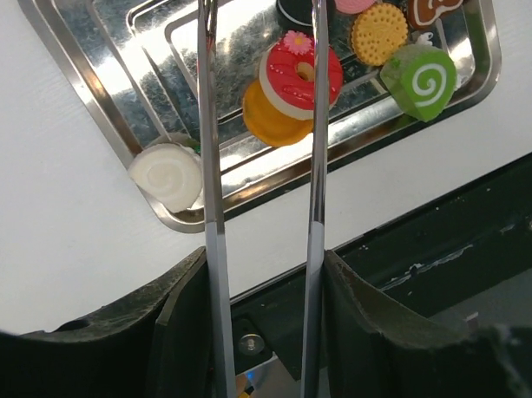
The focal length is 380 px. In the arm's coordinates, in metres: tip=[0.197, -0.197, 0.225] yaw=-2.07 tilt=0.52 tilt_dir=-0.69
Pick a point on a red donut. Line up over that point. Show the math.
Red donut: at (287, 62)
Where the gripper would land: (253, 143)
Offset right in the picture ≈ 0.027 m
Offset up in the picture ≈ 0.070 m
Picture right, in the arm's axes = (cos(yaw), sin(yaw)) = (cos(-2.07), sin(-2.07)) = (-0.479, -0.878)
Picture up, in the arm's axes = (-sin(yaw), cos(yaw)) = (0.878, -0.479)
Move = offset right × picture right + offset up × picture up = 0.027 × (-0.479, -0.878) + 0.070 × (0.878, -0.479) = (0.049, -0.057) m
Goal = tip + move = (0.197, -0.197) + (0.049, -0.057) = (0.246, -0.254) m
Distance to move = √(0.049² + (-0.057)²) = 0.075 m
Lined up to begin with (within 0.02 m)? 0.075 ≥ 0.02, so no
